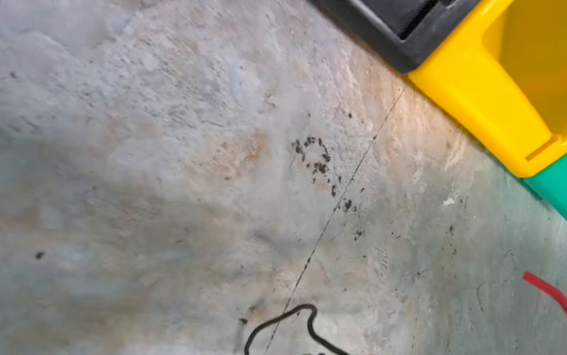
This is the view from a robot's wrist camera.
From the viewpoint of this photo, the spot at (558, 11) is 8.8 in away.
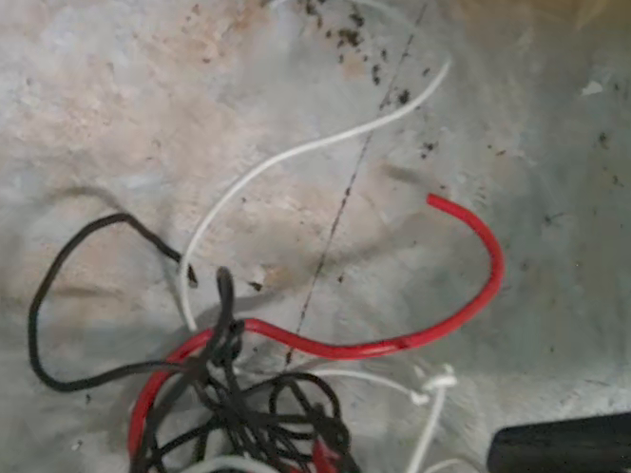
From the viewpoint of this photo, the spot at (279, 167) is 6.5 in away.
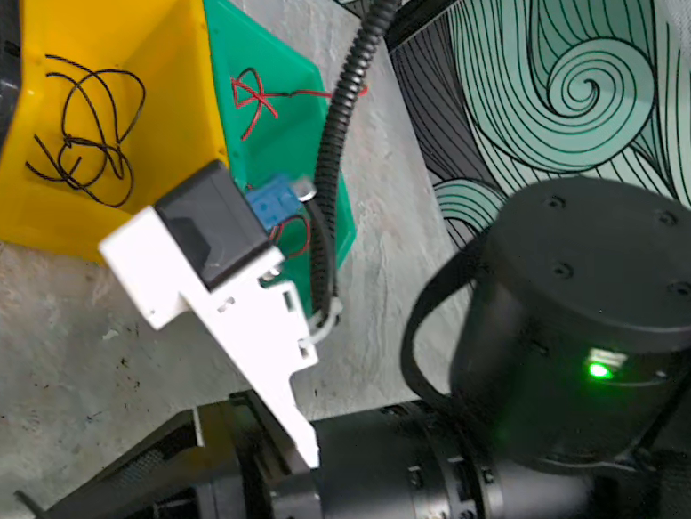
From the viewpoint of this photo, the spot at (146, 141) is 14.9 in away.
